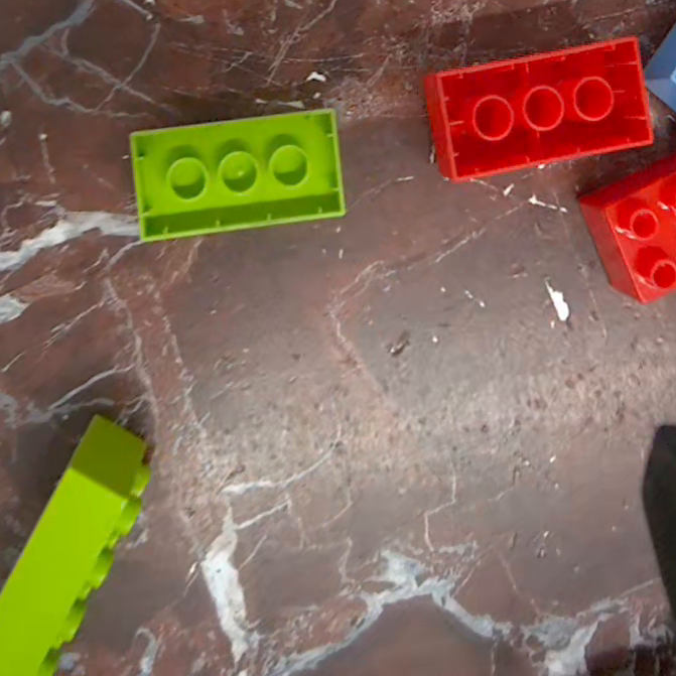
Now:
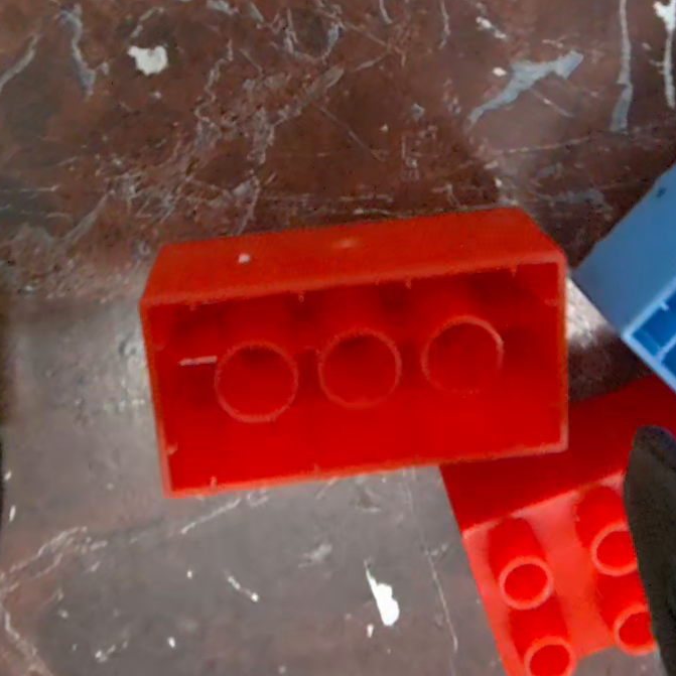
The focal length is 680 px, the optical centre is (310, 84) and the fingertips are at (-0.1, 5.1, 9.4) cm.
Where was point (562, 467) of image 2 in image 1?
[654, 171]
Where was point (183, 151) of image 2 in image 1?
[426, 30]
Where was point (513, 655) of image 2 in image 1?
[643, 281]
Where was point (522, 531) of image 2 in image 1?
[636, 203]
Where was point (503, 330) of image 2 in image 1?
[611, 82]
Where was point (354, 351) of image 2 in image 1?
[539, 99]
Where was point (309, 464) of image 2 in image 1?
[524, 159]
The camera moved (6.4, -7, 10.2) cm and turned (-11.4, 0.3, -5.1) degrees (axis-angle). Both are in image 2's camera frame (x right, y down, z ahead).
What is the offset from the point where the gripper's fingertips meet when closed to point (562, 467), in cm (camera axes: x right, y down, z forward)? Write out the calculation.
Same point in image 1: (654, 171)
Lens distortion: small
Without the rotation = (654, 171) rotated by (11.4, -0.3, 5.1) degrees = (643, 65)
Disparity in y = 65 − 467 = -402 px
Pixels from centre = 65 − 84 = -19 px
Depth = (focal length × move down − pixels from centre × move ahead) ÷ disparity = (680 × (-7) − (-19) × 10.2) ÷ (-402) = (-4760 − (-193.8)) ÷ (-402) = -4566.2 ÷ (-402) = 11.4 cm
Right of the camera ≈ 4.2 cm
Down from the camera ≈ 6.0 cm
Offset = (right, down, depth) − fingertips = (4.2, 6.0, 11.4) − (-0.1, 5.1, 9.4) = (4.3, 0.9, 2.0) cm
Between the fingers? maybe
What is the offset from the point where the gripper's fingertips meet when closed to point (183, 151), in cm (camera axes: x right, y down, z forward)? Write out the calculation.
Same point in image 1: (426, 30)
Lens distortion: small
Without the rotation = (426, 30) rotated by (11.4, -0.3, 5.1) degrees = (437, -99)
Disparity in x = 437 − 183 = 254 px
Pixels from centre = 437 − 310 = 127 px
Depth = (focal length × move right − pixels from centre × move ahead) ÷ disparity = (680 × 6.4 − 127 × 10.2) ÷ 254 = (4352 − 1295.4) ÷ 254 = 3056.6 ÷ 254 = 12.0 cm
Right of the camera = (x − centre x) × depth ÷ focal length = (183 − 310) × 12.0 ÷ 680 = -2.2 cm
Down from the camera = (y − centre y) × depth ÷ focal length = (151 − 84) × 12.0 ÷ 680 = 1.2 cm
Offset = (right, down, depth) − fingertips = (-2.2, 1.2, 12.0) − (-0.1, 5.1, 9.4) = (-2.1, -3.9, 2.6) cm
Between the fingers? no
